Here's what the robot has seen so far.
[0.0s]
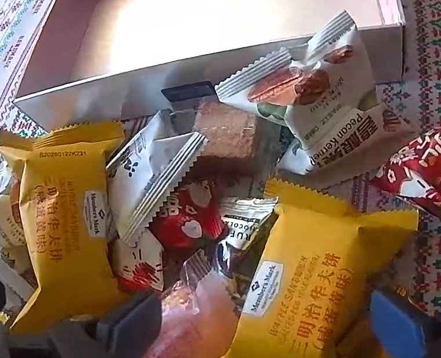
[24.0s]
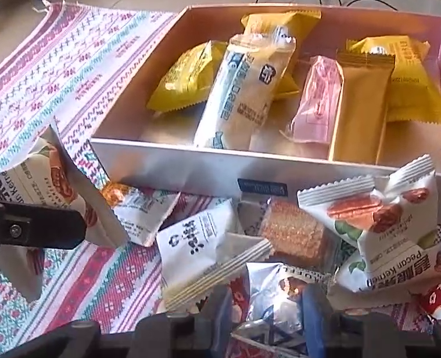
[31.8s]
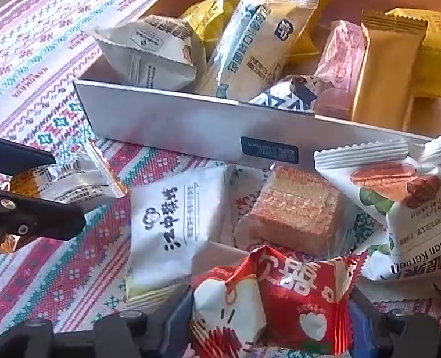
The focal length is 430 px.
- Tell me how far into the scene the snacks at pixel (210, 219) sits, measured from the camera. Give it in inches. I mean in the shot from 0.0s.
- 7.9 inches
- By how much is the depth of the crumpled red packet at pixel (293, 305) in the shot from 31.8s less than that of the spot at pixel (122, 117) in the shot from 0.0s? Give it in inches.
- 6.4 inches
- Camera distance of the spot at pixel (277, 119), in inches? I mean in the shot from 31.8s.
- 8.4 inches
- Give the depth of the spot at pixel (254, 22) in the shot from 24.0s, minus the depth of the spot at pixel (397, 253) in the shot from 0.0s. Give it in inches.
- 6.5 inches
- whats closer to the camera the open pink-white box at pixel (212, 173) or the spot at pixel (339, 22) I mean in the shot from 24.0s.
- The open pink-white box at pixel (212, 173)
